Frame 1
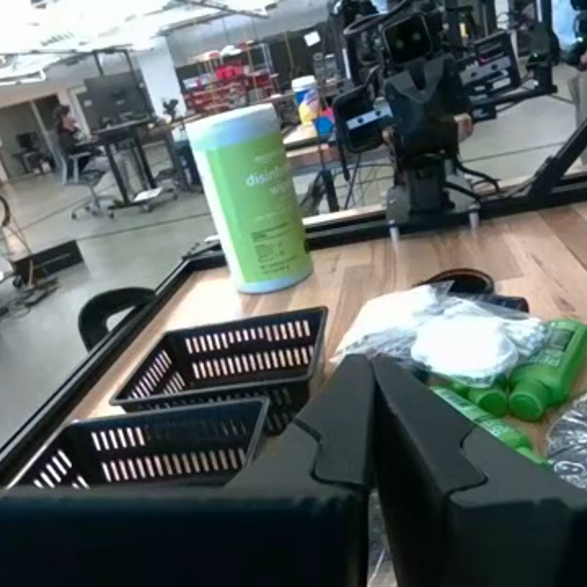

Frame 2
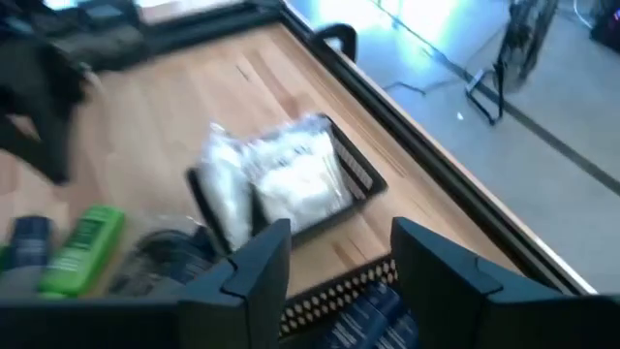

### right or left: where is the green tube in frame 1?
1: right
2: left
1

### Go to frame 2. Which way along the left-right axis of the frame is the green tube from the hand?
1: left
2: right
1

